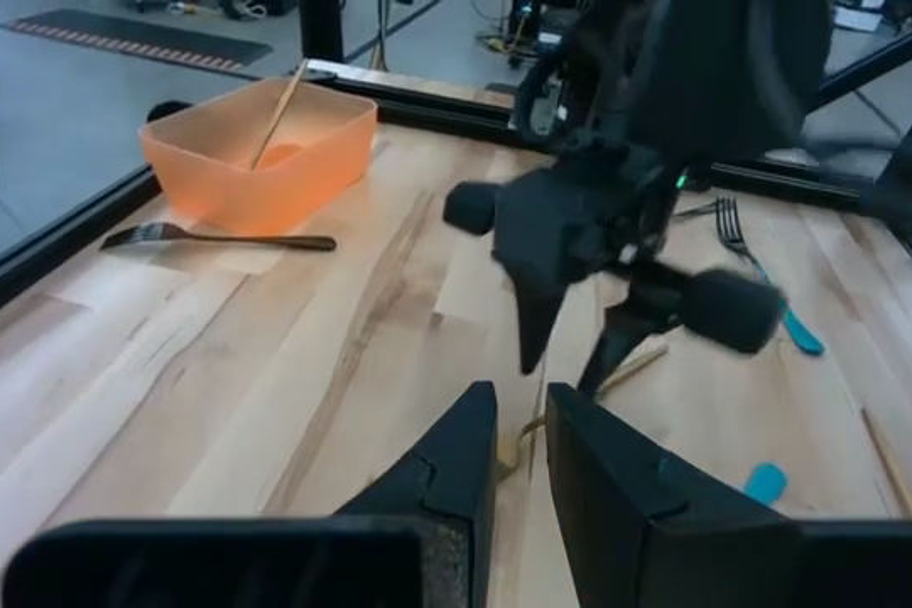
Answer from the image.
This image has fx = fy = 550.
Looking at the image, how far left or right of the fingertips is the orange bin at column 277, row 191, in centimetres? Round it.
Probably 17cm left.
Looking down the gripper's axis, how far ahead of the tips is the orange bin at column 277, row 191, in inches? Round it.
Estimated 14in.
